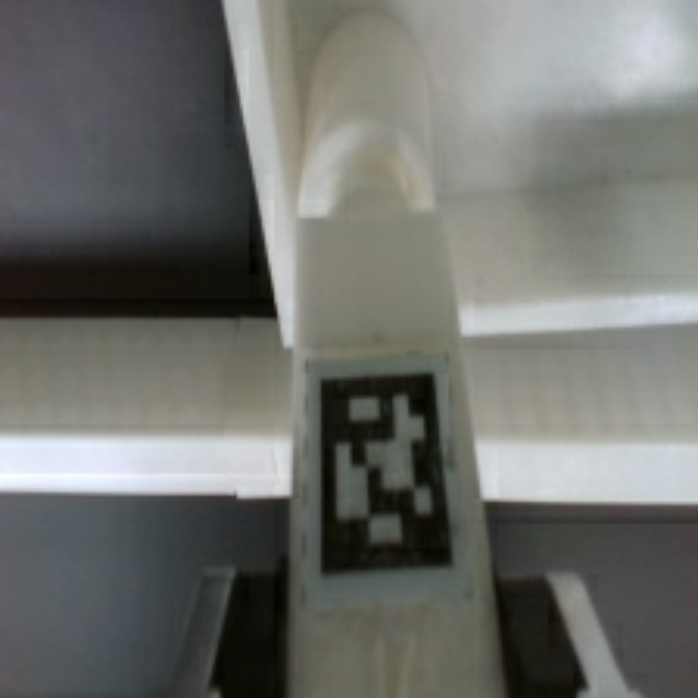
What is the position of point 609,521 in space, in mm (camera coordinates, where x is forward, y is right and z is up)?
(235, 121, -48)

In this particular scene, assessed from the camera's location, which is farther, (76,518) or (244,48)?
(76,518)

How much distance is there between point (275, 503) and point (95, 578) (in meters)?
0.117

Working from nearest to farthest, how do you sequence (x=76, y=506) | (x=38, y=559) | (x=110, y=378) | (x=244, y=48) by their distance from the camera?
(x=244, y=48) < (x=110, y=378) < (x=76, y=506) < (x=38, y=559)

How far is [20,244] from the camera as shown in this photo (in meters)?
0.164

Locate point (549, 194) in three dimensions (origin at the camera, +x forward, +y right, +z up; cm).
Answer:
(14.5, 5.8, 2.5)

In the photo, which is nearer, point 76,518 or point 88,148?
point 88,148

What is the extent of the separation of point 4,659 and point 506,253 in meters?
0.364

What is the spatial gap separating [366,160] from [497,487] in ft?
0.317

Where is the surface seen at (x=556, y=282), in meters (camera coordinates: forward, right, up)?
(0.133, 0.055, 0.009)

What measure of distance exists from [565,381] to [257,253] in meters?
0.105

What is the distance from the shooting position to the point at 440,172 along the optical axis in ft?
0.470

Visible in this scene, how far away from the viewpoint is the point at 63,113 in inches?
5.59

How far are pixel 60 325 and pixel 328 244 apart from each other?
13.4 centimetres

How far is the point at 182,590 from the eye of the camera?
279 mm

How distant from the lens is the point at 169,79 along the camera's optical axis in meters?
0.136

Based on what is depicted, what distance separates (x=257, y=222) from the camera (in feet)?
0.517

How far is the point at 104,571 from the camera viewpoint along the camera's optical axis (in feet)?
0.887

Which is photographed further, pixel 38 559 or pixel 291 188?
pixel 38 559

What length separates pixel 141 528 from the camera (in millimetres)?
249

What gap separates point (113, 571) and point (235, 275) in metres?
0.160

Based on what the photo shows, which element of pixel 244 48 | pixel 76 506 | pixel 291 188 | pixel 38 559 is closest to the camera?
pixel 244 48

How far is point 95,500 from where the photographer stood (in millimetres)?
238
